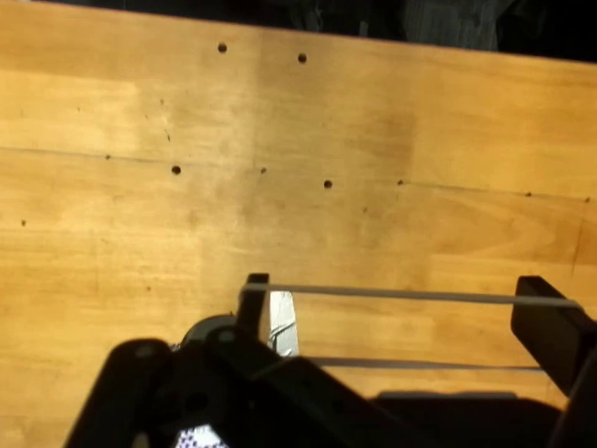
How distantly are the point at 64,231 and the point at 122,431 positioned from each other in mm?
462

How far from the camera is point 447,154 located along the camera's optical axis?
492 mm

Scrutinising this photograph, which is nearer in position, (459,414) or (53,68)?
(459,414)

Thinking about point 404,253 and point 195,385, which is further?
point 404,253

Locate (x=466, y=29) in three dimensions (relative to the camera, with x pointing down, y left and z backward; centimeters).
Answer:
(-58.3, -50.4, -137.2)

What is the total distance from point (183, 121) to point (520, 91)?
13.99 inches

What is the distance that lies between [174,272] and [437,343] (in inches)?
12.21

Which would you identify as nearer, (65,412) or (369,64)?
(369,64)

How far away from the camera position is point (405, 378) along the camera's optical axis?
0.543m

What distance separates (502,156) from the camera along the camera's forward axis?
1.622ft

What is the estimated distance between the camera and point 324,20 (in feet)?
4.391

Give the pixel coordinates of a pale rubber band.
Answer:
[392,293]

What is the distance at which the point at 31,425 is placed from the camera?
536 millimetres

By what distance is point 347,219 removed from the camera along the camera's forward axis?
50.1 cm

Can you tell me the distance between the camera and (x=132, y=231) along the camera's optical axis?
0.492 meters

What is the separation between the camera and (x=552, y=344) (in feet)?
0.445

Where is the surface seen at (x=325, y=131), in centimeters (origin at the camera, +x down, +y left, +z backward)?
(-9.8, -2.8, -48.3)

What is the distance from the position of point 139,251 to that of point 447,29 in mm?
1231
